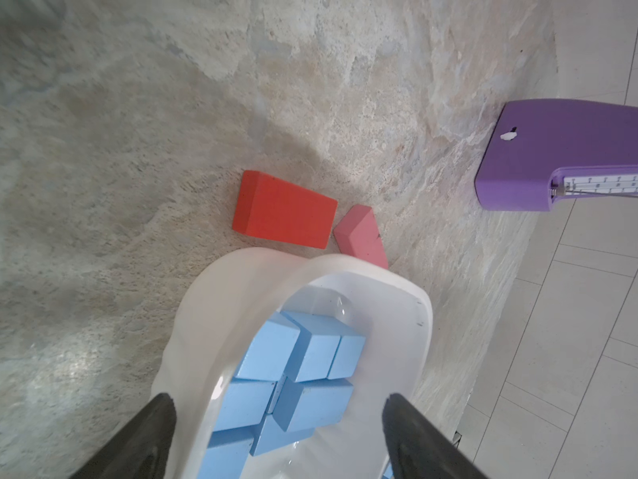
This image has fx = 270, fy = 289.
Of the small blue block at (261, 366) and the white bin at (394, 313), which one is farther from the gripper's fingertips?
white bin
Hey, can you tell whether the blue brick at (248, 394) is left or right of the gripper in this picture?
left
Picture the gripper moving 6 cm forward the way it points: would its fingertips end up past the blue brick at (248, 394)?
Yes.
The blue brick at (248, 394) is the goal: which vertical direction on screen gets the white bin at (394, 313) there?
down
